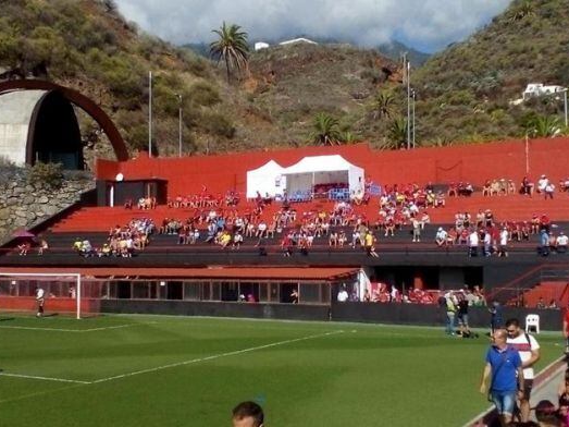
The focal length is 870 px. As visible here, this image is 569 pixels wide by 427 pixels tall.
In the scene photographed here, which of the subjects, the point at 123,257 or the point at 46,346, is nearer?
the point at 46,346

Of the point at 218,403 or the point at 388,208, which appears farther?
the point at 388,208

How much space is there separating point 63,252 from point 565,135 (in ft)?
96.0

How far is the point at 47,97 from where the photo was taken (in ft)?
201

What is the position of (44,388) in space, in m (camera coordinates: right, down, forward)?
(-5.13, 3.73, 18.76)

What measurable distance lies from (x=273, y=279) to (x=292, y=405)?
21.7 m

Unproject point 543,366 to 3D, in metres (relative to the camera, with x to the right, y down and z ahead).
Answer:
(6.16, 3.64, 20.61)

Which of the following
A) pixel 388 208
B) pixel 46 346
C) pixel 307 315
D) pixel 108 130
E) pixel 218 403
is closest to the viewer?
pixel 218 403

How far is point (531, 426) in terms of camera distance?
788cm

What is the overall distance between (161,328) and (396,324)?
921 cm

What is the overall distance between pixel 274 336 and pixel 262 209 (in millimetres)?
20037

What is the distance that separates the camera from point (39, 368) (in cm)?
2187

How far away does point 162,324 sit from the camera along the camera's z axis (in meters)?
35.0

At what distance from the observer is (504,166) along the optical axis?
4671cm

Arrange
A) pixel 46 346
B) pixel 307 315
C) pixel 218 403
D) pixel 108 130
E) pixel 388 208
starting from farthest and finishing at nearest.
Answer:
1. pixel 108 130
2. pixel 388 208
3. pixel 307 315
4. pixel 46 346
5. pixel 218 403

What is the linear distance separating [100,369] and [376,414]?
8644 mm

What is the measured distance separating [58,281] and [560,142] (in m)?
26.3

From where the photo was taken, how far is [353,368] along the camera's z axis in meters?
21.2

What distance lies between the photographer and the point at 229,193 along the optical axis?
53.8 m

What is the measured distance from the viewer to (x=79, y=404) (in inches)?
659

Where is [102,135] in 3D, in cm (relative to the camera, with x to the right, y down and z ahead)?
(-1579, -677, 7630)

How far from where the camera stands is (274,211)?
48655 millimetres

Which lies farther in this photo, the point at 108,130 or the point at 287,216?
the point at 108,130
